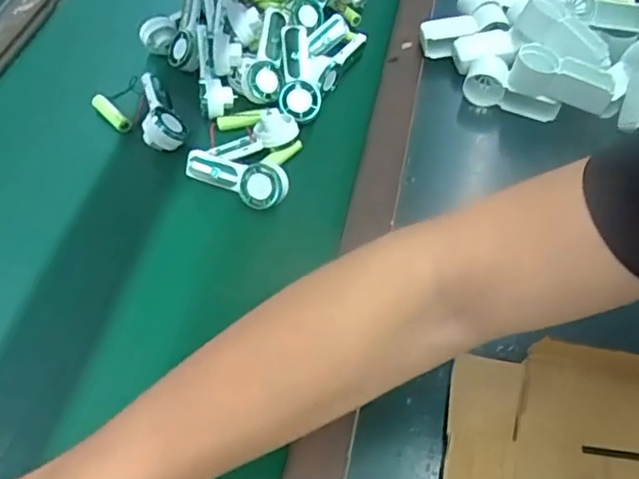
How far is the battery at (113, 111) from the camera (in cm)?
59.3
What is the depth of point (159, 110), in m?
0.562
